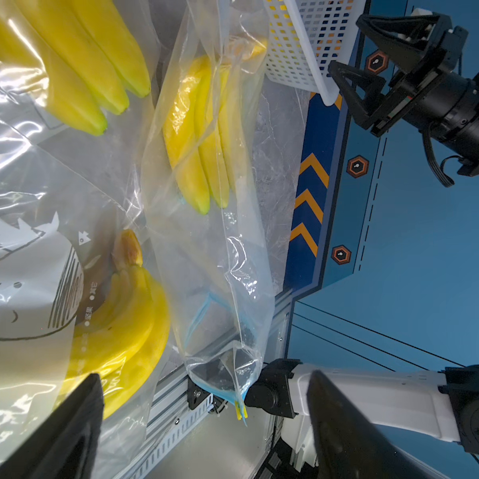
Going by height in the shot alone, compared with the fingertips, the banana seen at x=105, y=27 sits higher.
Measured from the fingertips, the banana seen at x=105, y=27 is 237 millimetres away.
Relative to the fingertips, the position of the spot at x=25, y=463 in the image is lower.
